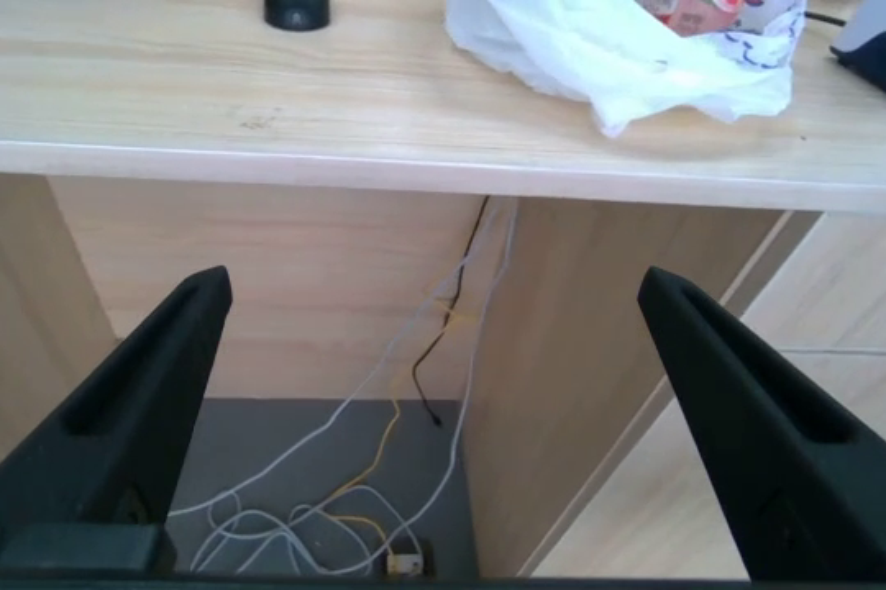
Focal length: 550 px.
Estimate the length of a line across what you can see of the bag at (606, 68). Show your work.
True size ≈ 20.4 cm
Opposite edges: (496, 68), (790, 68)
Size in pixels = 790 - 496 = 294 px
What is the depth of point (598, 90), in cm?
31.1
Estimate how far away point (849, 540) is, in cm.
7.2
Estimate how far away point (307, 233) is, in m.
0.946
